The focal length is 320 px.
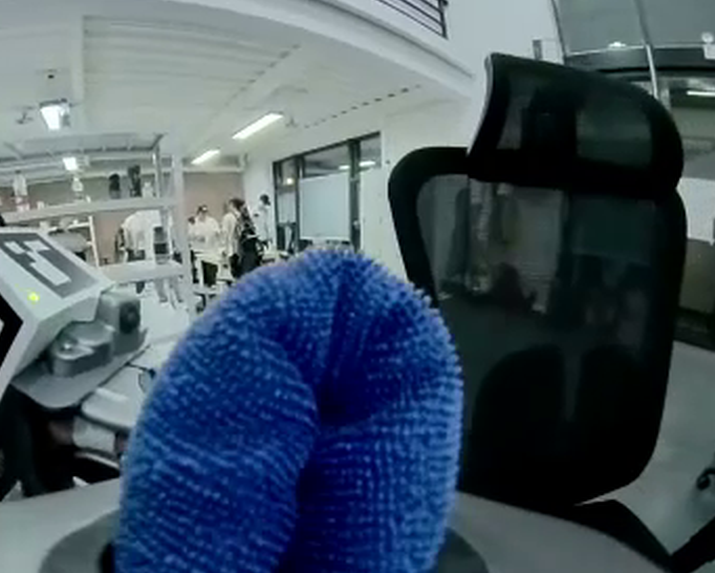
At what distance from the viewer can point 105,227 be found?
14.083ft

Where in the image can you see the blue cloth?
(290,454)

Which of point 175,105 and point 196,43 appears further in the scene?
point 175,105

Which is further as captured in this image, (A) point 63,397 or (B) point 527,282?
(B) point 527,282

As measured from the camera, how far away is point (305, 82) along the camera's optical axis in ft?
11.06

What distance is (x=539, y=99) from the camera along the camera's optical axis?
0.36m

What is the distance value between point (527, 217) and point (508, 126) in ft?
0.41

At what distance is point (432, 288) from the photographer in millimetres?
422

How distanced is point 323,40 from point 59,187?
4.67m

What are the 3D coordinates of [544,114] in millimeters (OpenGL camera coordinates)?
(241, 211, -367)

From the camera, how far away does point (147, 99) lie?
2.87 metres

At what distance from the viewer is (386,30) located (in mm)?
2442

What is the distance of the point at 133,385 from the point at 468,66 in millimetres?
4346

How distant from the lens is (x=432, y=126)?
3914mm

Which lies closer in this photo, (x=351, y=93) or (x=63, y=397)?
(x=63, y=397)

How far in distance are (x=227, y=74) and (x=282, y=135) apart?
2688 millimetres

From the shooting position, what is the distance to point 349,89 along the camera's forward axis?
3.73 meters

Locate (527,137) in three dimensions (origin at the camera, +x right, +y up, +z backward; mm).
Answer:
(216, 181, -375)
